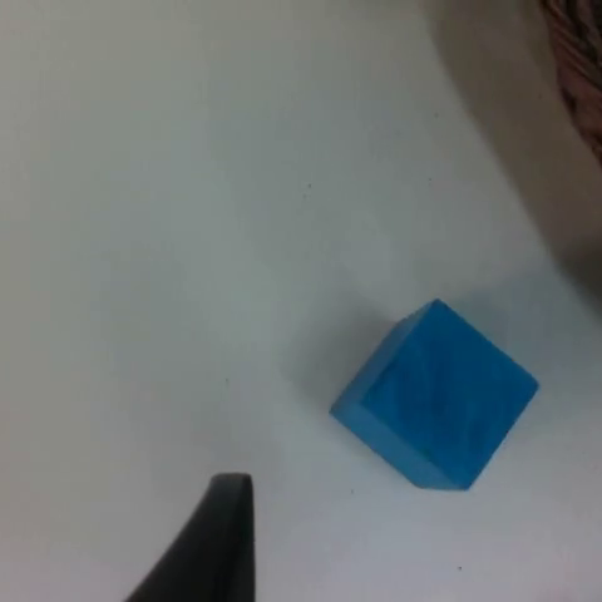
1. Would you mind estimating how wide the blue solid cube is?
Approximately 0.062 metres
